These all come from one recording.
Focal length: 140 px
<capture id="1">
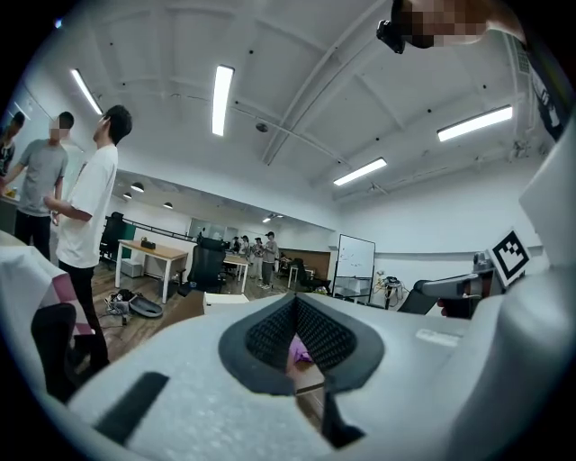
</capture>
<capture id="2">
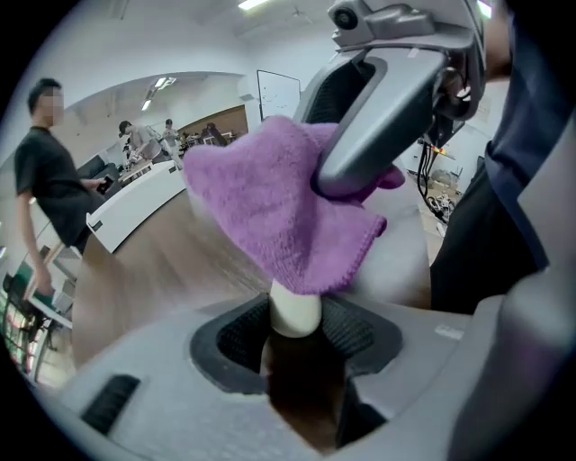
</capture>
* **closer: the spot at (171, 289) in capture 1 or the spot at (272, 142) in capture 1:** the spot at (171, 289) in capture 1
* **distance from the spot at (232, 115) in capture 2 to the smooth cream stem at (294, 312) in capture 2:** 17 ft
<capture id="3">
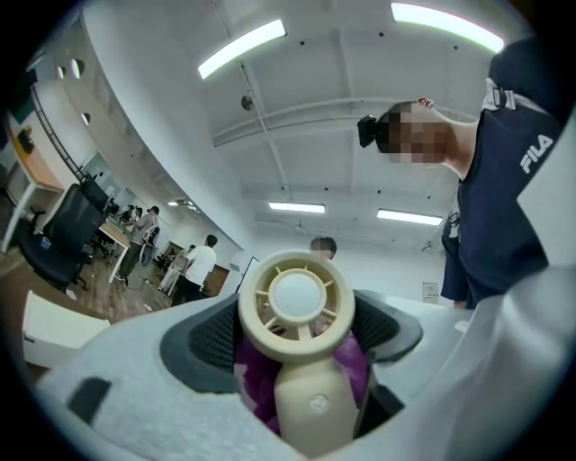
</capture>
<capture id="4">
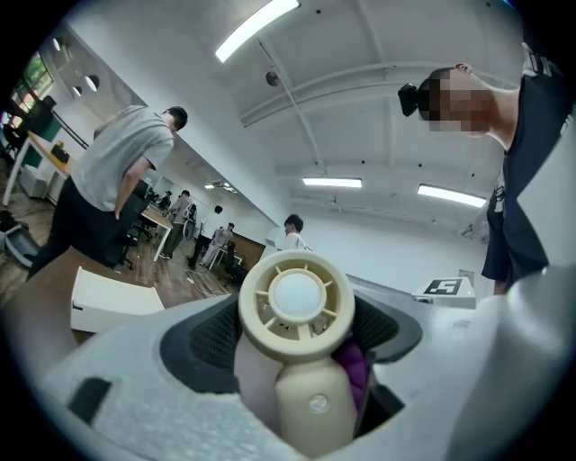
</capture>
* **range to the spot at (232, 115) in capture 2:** 11 ft
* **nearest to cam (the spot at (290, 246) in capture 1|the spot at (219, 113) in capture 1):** the spot at (219, 113) in capture 1
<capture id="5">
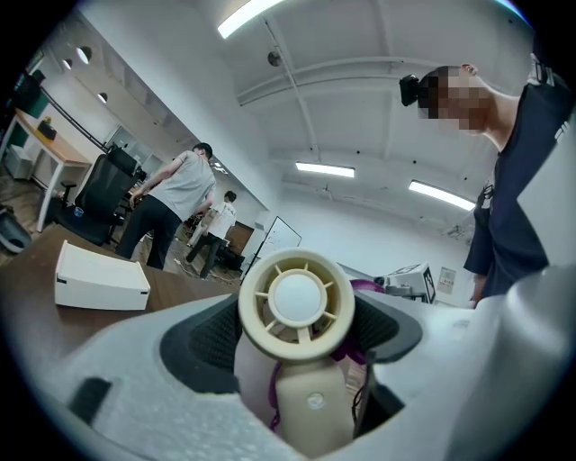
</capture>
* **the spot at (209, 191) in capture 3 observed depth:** 9 ft
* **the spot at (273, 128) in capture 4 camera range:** 8 ft
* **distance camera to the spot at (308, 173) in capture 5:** 12 ft
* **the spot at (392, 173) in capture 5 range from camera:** 7 ft
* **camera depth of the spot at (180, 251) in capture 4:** 11 ft
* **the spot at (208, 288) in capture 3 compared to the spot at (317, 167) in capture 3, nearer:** the spot at (317, 167) in capture 3
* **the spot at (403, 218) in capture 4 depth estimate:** 9 ft
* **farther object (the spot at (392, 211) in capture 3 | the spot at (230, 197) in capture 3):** the spot at (230, 197) in capture 3
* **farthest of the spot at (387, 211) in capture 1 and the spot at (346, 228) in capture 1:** the spot at (346, 228) in capture 1
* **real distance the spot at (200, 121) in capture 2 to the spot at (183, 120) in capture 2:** 3 ft
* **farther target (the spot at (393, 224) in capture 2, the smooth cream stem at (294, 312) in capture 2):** the spot at (393, 224) in capture 2
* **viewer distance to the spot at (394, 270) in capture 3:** 9 ft
